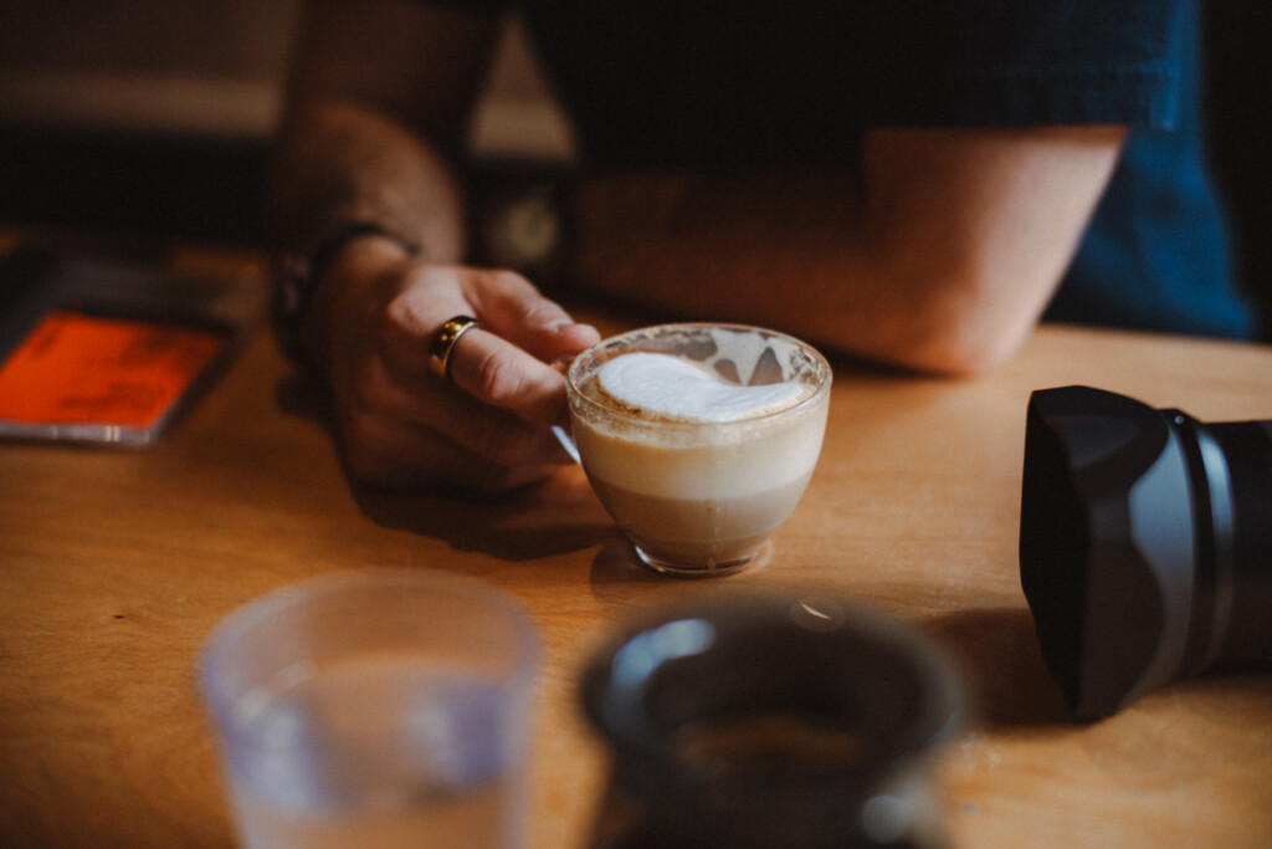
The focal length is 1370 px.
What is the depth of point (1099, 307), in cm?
78.8
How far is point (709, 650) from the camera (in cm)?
28.6
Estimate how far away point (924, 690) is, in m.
0.271
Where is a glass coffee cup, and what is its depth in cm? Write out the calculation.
Location: (707, 445)
Edges: (616, 522), (806, 343)
Size in pixels = sqrt((806 - 616)**2 + (522 - 343)**2) = 261 px
Real size ~ 8.0 cm
Depth = focal length * real size / size in pixels = 1370 * 8.0 / 261 = 42.0 cm
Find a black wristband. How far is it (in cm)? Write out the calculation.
Location: (313, 272)
Edges: (273, 315), (374, 221)
Size in pixels = sqrt((374 - 273)**2 + (315 - 221)**2) = 138 px
Real size ~ 6.0 cm
Depth = focal length * real size / size in pixels = 1370 * 6.0 / 138 = 59.6 cm
